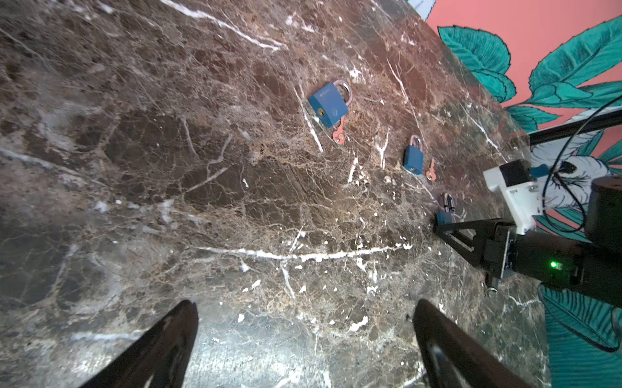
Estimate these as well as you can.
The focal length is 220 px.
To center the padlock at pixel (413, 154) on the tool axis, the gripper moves 185 mm right and 29 mm down.
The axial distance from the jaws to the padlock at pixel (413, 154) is 283 mm.
